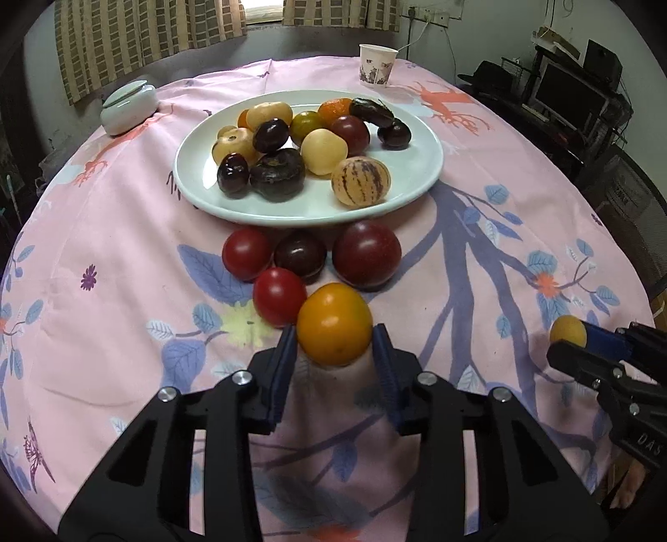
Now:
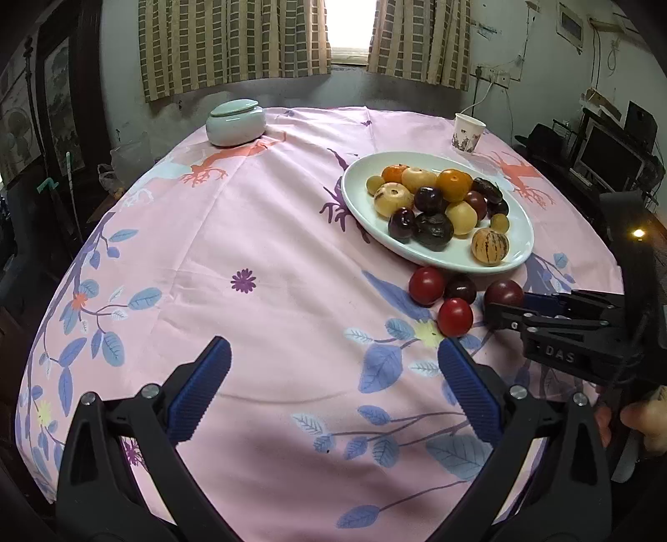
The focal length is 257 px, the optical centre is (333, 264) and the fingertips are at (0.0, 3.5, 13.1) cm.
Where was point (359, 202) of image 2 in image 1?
[206, 161]
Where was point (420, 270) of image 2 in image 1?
[234, 234]
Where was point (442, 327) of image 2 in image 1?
[258, 312]
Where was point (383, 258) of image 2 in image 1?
[211, 224]
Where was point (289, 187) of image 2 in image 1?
[152, 163]
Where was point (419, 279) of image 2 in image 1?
[230, 247]
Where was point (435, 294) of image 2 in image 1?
[254, 265]
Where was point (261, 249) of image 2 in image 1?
[106, 239]
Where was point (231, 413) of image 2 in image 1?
[77, 416]
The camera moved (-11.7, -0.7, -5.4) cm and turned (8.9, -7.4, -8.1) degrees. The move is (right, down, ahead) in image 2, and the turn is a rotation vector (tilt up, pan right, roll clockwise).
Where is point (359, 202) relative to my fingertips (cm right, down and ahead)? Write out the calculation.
Same point in image 1: (206, 161)
Lens distortion: too large to triangulate
Estimated depth ≈ 29.5 cm
Right of the camera ≈ 3.1 cm
Down from the camera ≈ -7.3 cm
From the fingertips = (right, down, depth) - fingertips = (3.1, -7.3, 29.5) - (0.0, 3.5, 13.1) = (3.1, -10.8, 16.4) cm
If I closed now, would that point be between the fingertips? no
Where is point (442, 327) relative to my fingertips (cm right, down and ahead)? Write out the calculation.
Same point in image 1: (258, 312)
Lens distortion: too large to triangulate
Estimated depth ≈ 18.8 cm
Right of the camera ≈ 8.8 cm
Down from the camera ≈ 5.0 cm
From the fingertips = (right, down, depth) - fingertips = (8.8, 5.0, 18.8) - (0.0, 3.5, 13.1) = (8.8, 1.5, 5.7) cm
If I closed now, would that point be between the fingertips? no
